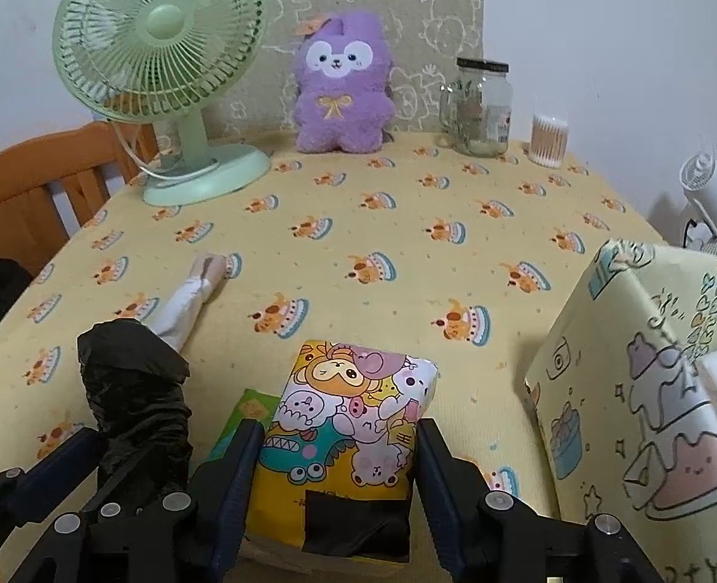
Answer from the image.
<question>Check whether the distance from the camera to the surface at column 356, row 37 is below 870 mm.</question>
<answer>Yes.</answer>
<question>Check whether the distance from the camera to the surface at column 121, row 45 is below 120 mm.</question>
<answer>No.</answer>
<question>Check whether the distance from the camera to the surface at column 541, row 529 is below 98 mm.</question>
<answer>Yes.</answer>
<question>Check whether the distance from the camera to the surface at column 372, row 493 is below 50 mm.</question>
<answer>No.</answer>
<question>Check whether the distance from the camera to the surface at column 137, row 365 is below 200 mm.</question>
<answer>Yes.</answer>
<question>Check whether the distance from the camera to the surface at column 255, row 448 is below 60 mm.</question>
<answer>No.</answer>
